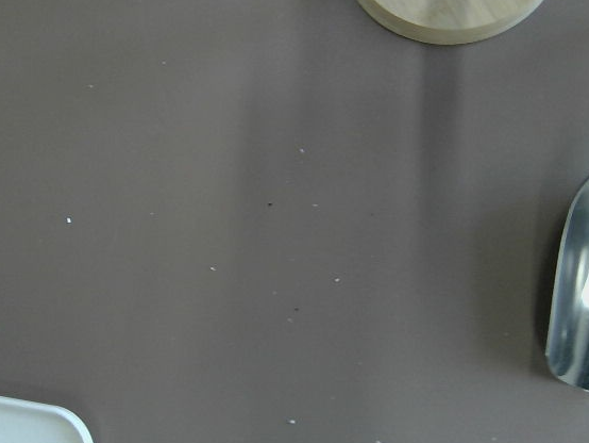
1. Check whether the distance from the camera to pixel x=498, y=47 exceeds 20 centimeters. Yes or no?
Yes
2. distance camera pixel x=556, y=38
33.3 centimeters
3. What's the straight distance from pixel x=541, y=14 over to pixel x=192, y=440?
37.1 centimeters
4. What depth does the camera see pixel x=192, y=440 at?
32.8 centimeters
5. Estimate the distance from the camera to pixel x=148, y=302.
34.3 centimeters
6. How far from the camera would you say pixel x=152, y=305 is?
34.3 centimeters
7. what is distance of pixel x=541, y=14 to the camera
33.6 centimeters
8. Checking: how far is pixel x=122, y=424 from my camera right now?
33.5 centimeters
